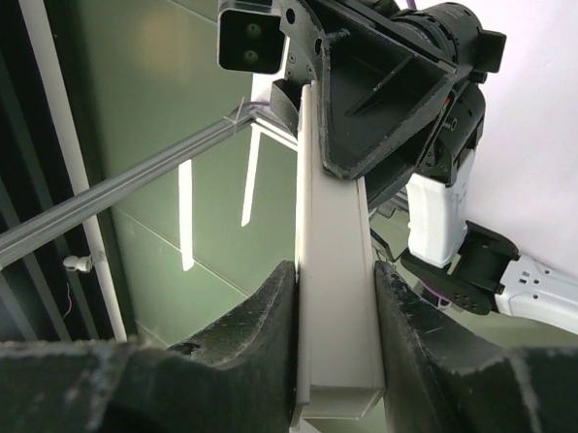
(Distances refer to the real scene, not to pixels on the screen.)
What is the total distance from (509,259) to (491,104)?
30.7 centimetres

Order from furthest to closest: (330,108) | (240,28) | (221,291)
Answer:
1. (221,291)
2. (240,28)
3. (330,108)

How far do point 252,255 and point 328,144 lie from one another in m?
1.60

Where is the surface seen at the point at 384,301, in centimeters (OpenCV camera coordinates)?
(2.5, 2.3, 10.8)

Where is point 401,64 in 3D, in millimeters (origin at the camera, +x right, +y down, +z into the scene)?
(55, -74, 197)

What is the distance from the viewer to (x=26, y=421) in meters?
0.03

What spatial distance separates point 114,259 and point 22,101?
120.4cm

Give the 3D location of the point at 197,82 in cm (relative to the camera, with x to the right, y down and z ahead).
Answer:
(-28.9, -43.0, 138.5)

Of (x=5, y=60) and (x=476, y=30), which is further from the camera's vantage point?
(x=5, y=60)

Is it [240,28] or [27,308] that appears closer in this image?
[240,28]

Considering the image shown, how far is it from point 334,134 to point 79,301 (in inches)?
114.71

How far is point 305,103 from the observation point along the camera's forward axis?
0.20m

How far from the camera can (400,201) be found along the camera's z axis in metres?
0.83

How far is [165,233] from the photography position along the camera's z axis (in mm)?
2102

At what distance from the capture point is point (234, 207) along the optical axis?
1642 millimetres

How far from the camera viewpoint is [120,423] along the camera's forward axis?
0.107 feet

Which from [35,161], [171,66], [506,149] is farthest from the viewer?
[35,161]

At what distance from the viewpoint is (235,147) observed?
4.790 ft

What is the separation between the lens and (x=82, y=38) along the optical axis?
1.62 m

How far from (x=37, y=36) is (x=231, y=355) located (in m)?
1.81

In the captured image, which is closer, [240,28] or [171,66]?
[240,28]

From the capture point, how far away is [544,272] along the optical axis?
0.45m

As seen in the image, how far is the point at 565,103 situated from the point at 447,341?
677mm
